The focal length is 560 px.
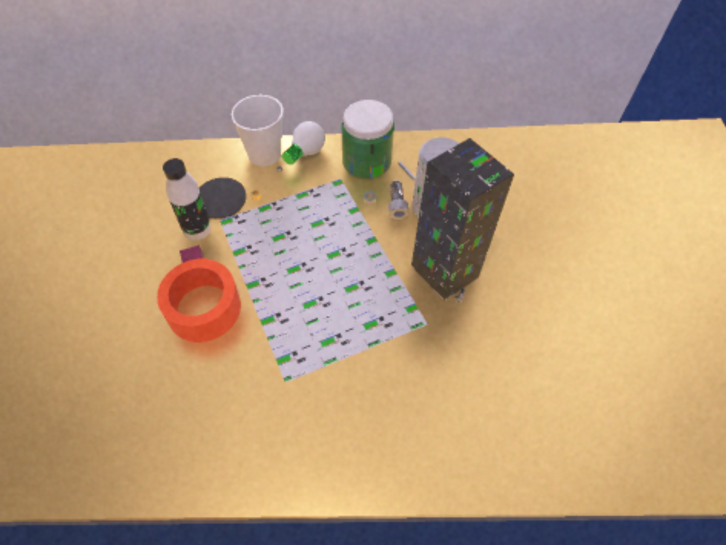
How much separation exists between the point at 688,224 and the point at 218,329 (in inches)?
27.92

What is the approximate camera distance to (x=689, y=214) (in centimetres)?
89.5

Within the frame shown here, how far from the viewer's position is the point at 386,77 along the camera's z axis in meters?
1.23

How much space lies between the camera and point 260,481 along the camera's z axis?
665 mm

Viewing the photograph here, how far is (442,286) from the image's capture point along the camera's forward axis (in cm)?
78.4

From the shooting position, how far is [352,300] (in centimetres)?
80.2

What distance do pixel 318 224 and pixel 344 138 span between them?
14.0 centimetres

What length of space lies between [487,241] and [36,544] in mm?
1338

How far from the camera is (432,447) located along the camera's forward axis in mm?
693

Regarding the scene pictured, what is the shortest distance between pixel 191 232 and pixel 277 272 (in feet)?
0.49

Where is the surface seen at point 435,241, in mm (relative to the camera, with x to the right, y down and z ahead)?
(92, -40, 737)

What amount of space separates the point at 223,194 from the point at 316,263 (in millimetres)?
207

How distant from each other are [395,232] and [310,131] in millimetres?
221

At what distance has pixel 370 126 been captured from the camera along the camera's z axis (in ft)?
2.79

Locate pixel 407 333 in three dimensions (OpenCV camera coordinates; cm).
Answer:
(6.0, 8.4, 77.5)

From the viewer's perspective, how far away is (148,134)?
1.32 metres

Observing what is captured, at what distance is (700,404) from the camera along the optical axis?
73.1 centimetres

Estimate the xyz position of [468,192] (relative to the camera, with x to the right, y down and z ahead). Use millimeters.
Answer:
(115, -88, 628)
